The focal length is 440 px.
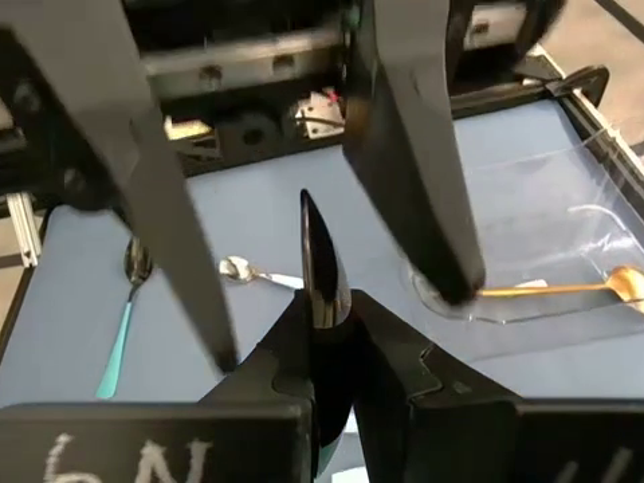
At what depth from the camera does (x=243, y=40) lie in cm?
11.4

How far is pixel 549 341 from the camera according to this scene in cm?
40.7

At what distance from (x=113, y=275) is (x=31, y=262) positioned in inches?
5.48

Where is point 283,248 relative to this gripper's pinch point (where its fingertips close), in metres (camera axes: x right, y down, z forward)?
(-0.051, -0.009, 0.409)

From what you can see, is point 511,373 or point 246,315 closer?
point 511,373

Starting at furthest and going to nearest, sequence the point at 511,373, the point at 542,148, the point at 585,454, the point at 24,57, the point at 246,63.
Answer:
the point at 542,148, the point at 511,373, the point at 246,63, the point at 24,57, the point at 585,454

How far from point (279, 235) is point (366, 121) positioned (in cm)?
42.4

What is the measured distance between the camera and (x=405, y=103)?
9.3cm

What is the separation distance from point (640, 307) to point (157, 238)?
1.518 ft

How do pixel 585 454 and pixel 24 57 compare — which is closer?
pixel 585 454

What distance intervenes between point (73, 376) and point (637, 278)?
0.58 m

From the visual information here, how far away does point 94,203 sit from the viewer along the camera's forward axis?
113 millimetres

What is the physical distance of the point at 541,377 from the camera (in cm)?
39.0

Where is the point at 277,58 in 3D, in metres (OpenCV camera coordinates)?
(-0.012, -0.049, 0.117)

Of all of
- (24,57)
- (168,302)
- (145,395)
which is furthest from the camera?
(168,302)

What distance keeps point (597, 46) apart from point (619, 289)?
205.8cm

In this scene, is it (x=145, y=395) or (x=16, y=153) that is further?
(x=145, y=395)

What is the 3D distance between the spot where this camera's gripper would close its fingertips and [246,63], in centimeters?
6.9

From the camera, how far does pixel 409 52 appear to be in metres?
0.10

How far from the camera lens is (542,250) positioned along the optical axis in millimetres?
465

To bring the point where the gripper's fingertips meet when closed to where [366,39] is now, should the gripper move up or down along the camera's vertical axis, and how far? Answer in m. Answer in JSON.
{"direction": "up", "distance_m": 0.065}

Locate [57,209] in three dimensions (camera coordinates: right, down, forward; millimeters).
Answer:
(-403, -48, 638)

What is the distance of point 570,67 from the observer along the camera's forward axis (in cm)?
193.1

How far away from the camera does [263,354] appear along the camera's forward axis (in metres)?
0.07

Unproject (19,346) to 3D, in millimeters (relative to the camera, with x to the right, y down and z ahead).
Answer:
(-359, 125, 496)

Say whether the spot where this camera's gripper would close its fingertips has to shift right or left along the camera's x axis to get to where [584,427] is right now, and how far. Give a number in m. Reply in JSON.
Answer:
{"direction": "right", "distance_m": 0.017}
